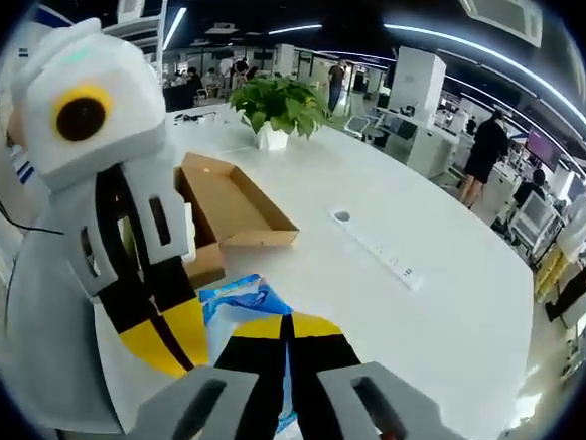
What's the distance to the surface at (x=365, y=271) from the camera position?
15.5 inches
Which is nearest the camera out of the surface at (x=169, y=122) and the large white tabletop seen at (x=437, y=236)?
the large white tabletop seen at (x=437, y=236)
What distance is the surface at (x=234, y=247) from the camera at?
16.0 inches
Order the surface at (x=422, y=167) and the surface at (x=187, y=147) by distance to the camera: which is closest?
the surface at (x=187, y=147)
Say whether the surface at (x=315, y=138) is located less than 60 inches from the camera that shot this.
yes
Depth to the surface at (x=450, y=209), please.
25.0 inches
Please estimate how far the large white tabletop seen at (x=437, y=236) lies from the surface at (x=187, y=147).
38.1 inches
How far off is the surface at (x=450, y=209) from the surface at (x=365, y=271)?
20.7 inches
